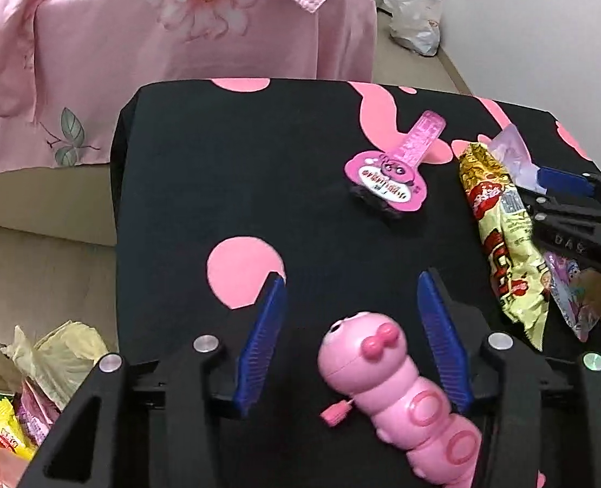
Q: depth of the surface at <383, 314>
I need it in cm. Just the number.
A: 16.4
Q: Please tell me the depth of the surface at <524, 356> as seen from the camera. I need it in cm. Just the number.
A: 6.4
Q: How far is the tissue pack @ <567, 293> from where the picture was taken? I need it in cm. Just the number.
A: 17.4
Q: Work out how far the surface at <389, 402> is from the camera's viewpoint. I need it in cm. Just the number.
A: 11.8
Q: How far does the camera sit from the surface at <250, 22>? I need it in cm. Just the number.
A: 27.6
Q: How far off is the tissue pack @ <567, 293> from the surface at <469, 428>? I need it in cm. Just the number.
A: 13.4
